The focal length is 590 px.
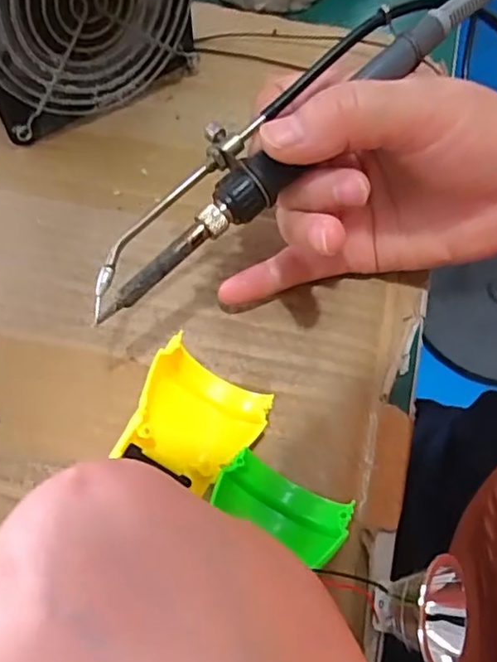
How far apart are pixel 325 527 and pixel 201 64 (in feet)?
0.903

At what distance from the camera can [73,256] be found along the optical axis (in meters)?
0.301

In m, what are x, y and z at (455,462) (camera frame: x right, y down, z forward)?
(0.148, 0.097, 0.417)

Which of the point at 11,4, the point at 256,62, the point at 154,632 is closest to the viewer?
the point at 154,632

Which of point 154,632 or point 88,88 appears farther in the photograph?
point 88,88

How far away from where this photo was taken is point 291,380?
270 mm

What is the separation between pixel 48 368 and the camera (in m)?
0.269

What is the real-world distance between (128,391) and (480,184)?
172 mm

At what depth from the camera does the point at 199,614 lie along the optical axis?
11.5cm

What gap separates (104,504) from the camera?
0.442 ft

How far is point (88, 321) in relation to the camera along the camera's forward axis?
0.283 m

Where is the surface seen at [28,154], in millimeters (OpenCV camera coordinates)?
(-121, -94, 336)

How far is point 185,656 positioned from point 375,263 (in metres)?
0.216

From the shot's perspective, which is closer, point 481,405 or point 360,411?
point 360,411

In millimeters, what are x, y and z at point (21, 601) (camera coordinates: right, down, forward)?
(-49, 59, 122)

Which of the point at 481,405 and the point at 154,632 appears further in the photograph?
the point at 481,405

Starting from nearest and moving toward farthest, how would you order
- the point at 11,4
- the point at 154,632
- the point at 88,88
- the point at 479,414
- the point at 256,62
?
the point at 154,632 < the point at 11,4 < the point at 88,88 < the point at 256,62 < the point at 479,414

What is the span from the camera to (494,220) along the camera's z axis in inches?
10.35

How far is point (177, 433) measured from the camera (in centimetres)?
24.2

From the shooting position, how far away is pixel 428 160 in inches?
9.37

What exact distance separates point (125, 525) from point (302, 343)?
0.165 meters

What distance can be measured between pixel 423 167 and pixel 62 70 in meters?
0.192

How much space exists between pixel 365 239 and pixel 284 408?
8.8cm
